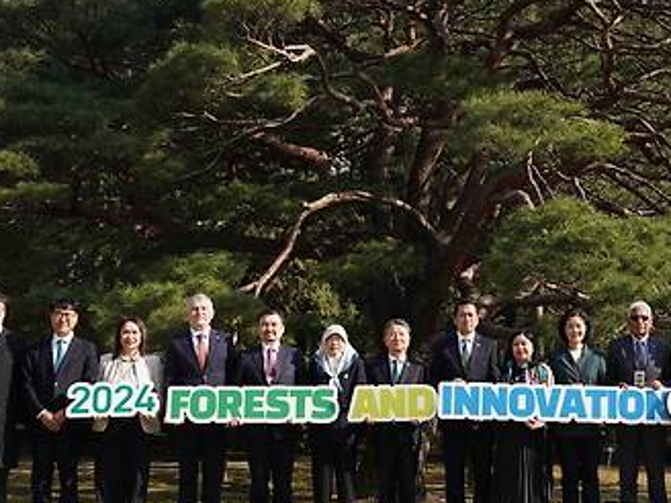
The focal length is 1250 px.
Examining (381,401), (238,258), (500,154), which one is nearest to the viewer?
(381,401)

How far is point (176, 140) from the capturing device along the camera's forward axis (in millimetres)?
14266

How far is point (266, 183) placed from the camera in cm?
1554

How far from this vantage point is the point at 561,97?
13306 millimetres

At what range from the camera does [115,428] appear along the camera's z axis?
7.88 m

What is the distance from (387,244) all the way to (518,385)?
22.5ft

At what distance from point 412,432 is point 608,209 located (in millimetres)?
6894

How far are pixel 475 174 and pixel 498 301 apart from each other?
1620mm

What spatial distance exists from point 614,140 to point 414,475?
4791 millimetres

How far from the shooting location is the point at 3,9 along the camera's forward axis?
16126 millimetres

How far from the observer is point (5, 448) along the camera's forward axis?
7.93 meters

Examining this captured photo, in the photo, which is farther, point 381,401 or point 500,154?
point 500,154

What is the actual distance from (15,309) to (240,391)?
7.15 metres

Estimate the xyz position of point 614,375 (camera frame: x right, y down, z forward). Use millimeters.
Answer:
(1772, 790, 7844)

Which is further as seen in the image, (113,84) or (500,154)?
(113,84)

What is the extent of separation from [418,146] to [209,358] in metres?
8.22

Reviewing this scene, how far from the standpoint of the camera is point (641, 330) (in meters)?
7.85

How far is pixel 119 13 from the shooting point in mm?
15562

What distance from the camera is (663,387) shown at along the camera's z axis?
770 cm

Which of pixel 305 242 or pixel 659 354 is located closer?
pixel 659 354

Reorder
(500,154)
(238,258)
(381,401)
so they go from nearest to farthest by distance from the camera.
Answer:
(381,401), (500,154), (238,258)

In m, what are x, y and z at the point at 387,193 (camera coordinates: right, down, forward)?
(0.62, -0.69, 14.90)

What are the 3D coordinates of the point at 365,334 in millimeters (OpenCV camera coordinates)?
(442, 1217, 18486)
